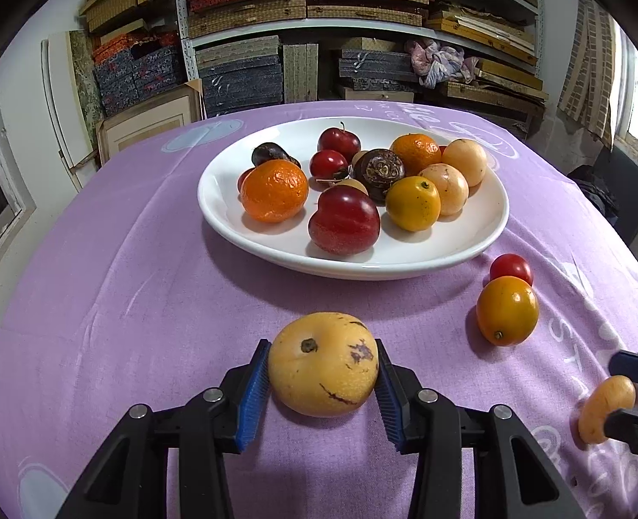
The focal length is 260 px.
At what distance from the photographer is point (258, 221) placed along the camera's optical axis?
178 millimetres

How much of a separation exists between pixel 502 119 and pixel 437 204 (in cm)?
148.4

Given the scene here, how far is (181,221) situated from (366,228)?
6.75 inches

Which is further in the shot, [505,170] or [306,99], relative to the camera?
[306,99]

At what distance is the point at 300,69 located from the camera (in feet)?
3.29

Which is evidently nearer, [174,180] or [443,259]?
[443,259]

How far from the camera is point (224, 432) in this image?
0.06 metres

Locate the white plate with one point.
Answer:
(482,237)

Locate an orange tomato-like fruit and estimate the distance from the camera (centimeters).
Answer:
[507, 310], 10.4 centimeters

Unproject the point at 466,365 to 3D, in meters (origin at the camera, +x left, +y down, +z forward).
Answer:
(-0.080, 0.056, 0.116)

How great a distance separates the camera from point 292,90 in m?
1.08

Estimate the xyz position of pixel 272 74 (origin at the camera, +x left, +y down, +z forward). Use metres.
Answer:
(0.217, -0.883, 1.001)

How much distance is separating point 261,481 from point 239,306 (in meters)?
0.10

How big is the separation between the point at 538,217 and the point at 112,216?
1.637ft

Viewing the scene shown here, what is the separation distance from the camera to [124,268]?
179mm

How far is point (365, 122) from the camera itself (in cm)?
28.8

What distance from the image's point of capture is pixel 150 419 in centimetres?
5.8

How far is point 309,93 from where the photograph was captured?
43.42 inches

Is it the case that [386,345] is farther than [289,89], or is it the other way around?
[289,89]

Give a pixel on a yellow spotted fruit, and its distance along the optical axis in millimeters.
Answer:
(323, 364), 85 millimeters
